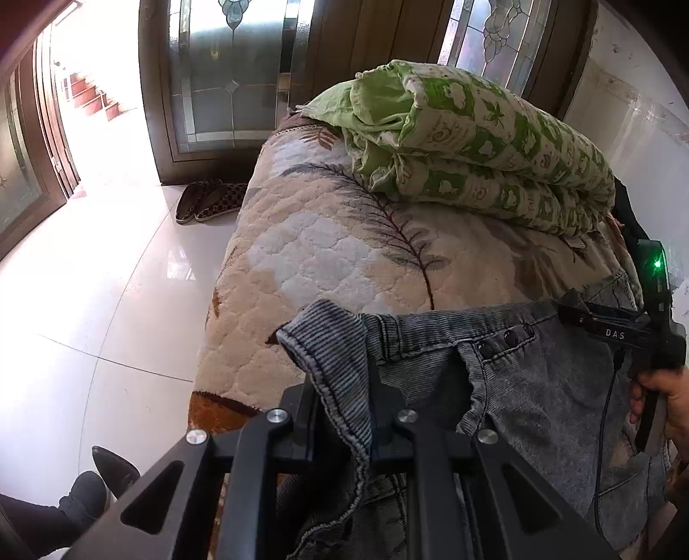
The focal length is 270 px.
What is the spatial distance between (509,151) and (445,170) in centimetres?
6.8

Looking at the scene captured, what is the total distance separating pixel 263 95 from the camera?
68.0 centimetres

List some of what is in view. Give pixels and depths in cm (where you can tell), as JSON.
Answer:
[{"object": "shiny white floor", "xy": [87, 301]}, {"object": "cream leaf-pattern blanket", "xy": [309, 241], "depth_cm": 21.1}, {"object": "folded green-and-white quilt", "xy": [482, 147], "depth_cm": 17.2}]

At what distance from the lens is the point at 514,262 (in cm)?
23.3

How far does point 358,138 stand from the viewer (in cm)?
23.4

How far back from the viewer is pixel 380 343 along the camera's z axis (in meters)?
0.147

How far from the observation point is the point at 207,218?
0.782 metres

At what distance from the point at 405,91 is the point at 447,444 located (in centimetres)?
21.3

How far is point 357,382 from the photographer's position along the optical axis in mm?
87

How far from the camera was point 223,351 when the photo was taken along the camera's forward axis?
161 mm

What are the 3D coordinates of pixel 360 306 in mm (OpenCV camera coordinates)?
(14, 7, 181)

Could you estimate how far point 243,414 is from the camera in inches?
5.40

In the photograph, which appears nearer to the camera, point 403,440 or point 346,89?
point 403,440

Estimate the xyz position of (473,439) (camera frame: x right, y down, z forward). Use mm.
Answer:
(40, 43, 63)

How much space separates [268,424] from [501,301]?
0.210 m

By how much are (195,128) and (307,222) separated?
93.1cm

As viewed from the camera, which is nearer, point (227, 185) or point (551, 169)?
point (551, 169)

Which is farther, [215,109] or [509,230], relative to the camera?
[215,109]
